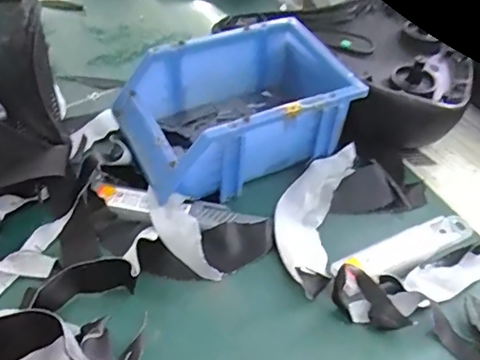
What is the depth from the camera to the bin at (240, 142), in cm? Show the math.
Opposite edges: (148, 183), (367, 85)
True size across the line of sight: about 20.1 cm
Size in the image = sqrt((367 - 148)^2 + (183 - 85)^2) = 240 px
Focal length: about 510 px
Depth = focal length * true size / size in the image = 510 * 20.1 / 240 = 42.7 cm
